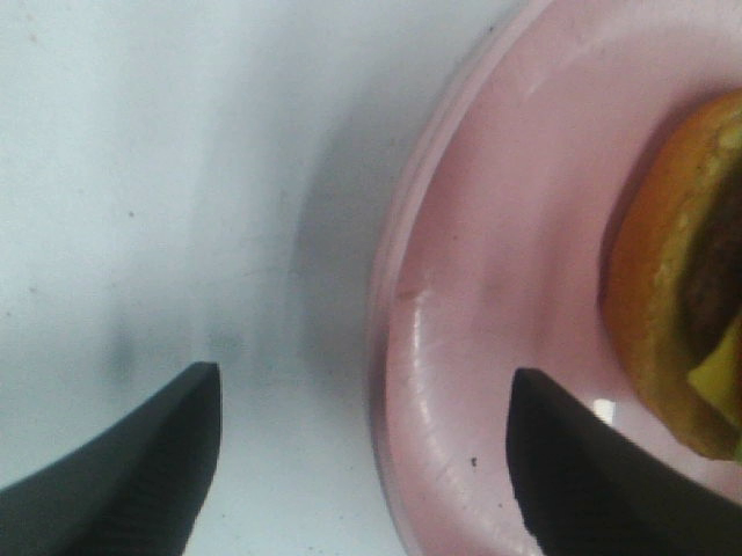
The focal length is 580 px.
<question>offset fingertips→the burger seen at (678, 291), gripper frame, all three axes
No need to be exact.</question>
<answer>7 cm right / 2 cm up / 2 cm forward.</answer>
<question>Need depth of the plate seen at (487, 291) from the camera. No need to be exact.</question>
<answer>Approximately 14 cm.</answer>
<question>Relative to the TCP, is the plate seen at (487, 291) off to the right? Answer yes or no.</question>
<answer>Yes.</answer>
